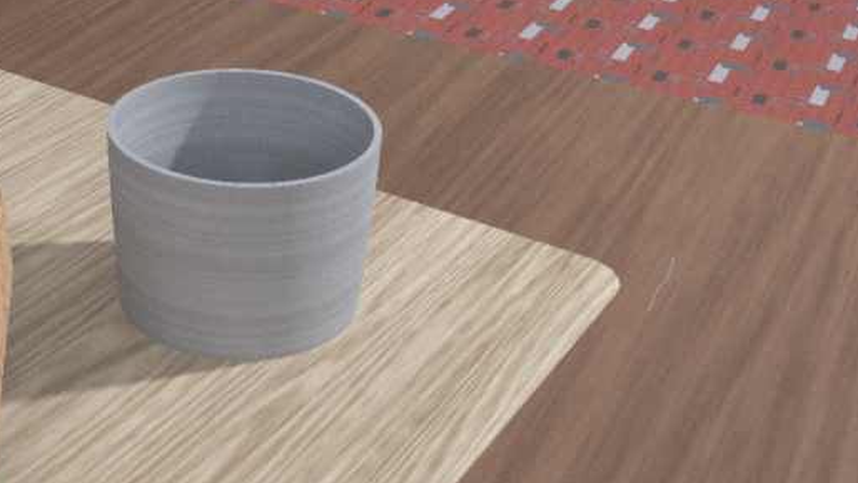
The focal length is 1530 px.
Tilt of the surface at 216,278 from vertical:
3°
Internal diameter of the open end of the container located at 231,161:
7.3 centimetres
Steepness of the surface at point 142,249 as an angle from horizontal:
87°
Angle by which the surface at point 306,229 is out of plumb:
3°
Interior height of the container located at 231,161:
5.5 centimetres
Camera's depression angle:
29°
